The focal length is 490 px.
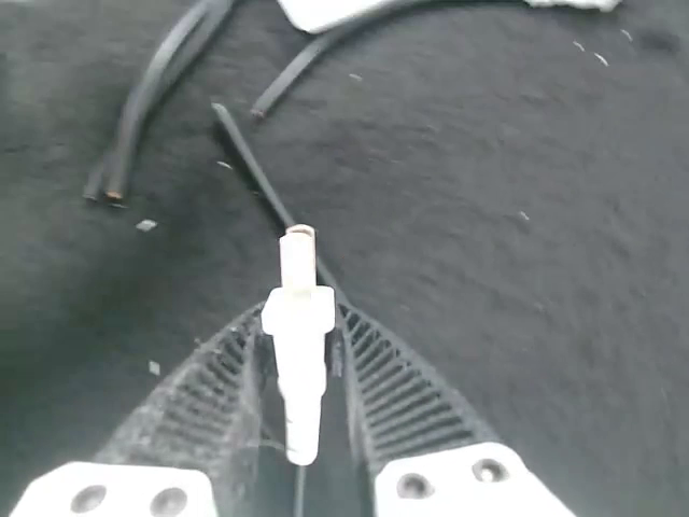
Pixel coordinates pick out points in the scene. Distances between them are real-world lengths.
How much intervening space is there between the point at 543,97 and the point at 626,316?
0.288 feet

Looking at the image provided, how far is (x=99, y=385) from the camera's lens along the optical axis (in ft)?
0.443

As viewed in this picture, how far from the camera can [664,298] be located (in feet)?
0.611

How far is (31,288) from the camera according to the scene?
13.5 centimetres

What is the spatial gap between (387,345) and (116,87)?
0.114 meters

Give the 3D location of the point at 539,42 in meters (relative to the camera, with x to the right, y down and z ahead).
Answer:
(0.079, -0.082, 0.193)

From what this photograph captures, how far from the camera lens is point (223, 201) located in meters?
0.152

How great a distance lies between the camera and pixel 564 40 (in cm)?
19.7

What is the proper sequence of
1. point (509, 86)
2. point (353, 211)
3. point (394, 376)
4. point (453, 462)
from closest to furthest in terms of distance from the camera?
point (453, 462) → point (394, 376) → point (353, 211) → point (509, 86)

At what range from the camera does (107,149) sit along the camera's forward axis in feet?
0.479

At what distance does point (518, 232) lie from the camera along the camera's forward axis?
175 mm

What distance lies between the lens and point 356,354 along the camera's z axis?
0.354ft

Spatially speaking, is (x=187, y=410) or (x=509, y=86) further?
(x=509, y=86)

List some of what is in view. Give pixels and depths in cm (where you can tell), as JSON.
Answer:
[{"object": "slim white plug", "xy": [298, 367], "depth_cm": 11.4}, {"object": "thin black wire", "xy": [253, 173]}]

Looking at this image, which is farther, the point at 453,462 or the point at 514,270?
the point at 514,270

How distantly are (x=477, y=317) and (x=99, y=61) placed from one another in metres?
0.145

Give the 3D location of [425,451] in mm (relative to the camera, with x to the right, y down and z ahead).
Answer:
(15, 34, 84)

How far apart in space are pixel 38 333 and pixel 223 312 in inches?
1.93
